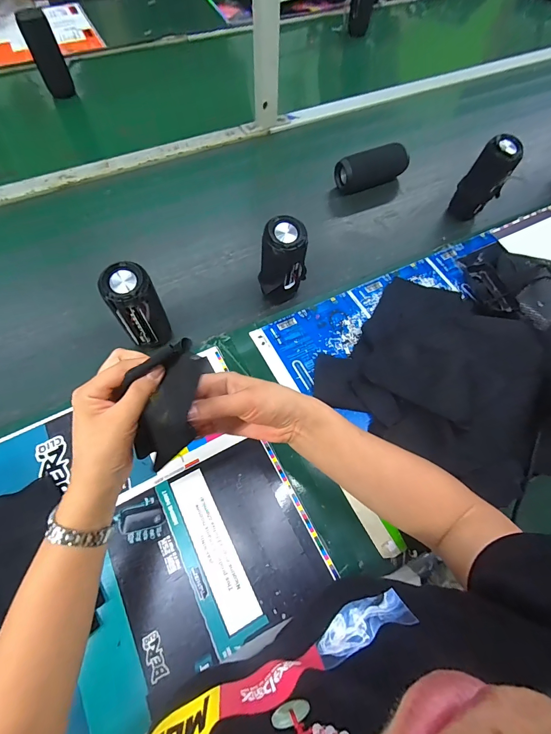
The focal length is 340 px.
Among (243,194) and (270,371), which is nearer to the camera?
(270,371)

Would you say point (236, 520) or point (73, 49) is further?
point (73, 49)

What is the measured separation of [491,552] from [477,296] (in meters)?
0.47

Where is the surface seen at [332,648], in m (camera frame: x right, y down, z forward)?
(0.039, 0.192, 0.235)

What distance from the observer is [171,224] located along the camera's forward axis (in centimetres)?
69.3

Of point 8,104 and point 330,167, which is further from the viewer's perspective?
point 8,104

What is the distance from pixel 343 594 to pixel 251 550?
116mm

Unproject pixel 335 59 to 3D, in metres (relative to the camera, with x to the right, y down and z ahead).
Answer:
(0.188, -0.968, 1.083)

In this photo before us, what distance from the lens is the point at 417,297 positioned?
0.59 metres

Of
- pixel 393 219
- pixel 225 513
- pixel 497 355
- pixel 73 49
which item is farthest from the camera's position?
pixel 73 49

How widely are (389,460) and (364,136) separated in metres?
0.79

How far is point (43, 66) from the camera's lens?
77.9 centimetres

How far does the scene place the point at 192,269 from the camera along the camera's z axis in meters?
0.63

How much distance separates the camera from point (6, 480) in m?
0.44

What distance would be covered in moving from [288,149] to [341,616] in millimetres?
856

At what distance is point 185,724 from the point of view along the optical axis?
0.719ft

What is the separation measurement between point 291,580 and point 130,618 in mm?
182

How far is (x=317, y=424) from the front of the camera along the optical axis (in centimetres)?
35.1

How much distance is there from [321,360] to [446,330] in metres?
0.19

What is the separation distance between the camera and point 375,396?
503mm

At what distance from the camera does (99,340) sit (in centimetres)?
61.1

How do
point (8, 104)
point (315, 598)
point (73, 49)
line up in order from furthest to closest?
point (8, 104) > point (73, 49) > point (315, 598)

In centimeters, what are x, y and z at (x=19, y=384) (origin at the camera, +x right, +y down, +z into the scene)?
(-40.0, 2.7, 53.8)
